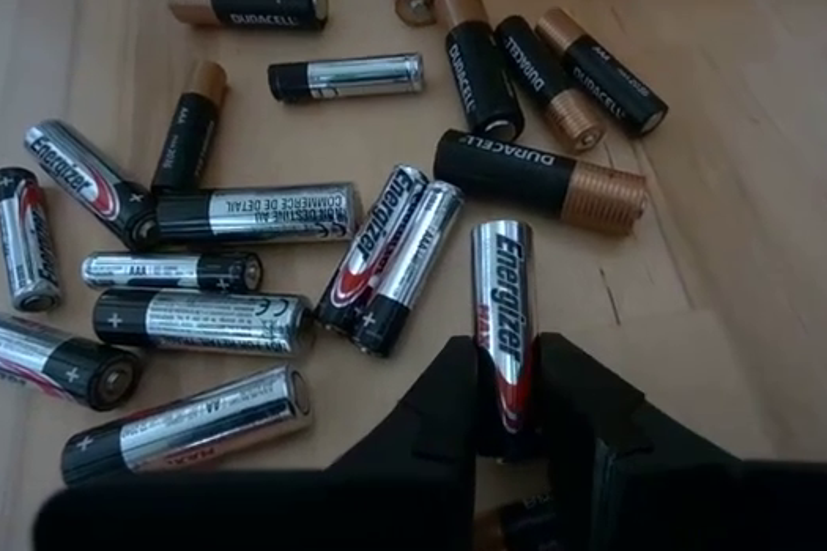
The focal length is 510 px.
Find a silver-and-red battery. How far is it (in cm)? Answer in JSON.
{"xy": [27, 244], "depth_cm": 13.1}
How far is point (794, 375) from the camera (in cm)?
10.5
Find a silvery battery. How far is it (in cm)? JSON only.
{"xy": [175, 435], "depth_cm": 10.4}
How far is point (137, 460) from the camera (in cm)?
10.3
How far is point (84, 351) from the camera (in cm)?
11.3
